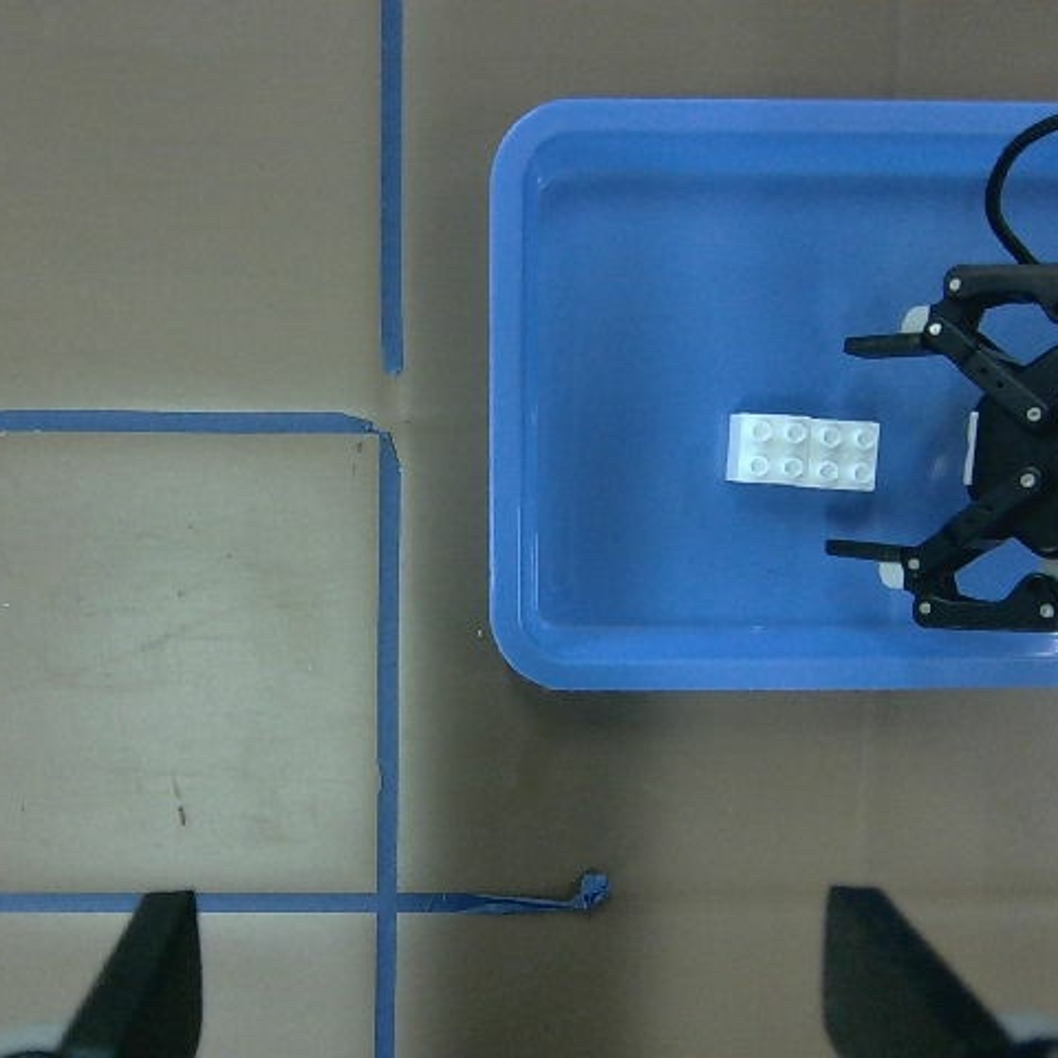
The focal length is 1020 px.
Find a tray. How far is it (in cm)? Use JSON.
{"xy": [693, 247], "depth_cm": 48.7}
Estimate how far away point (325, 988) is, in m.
0.52
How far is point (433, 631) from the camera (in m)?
0.50
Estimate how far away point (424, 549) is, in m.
0.50
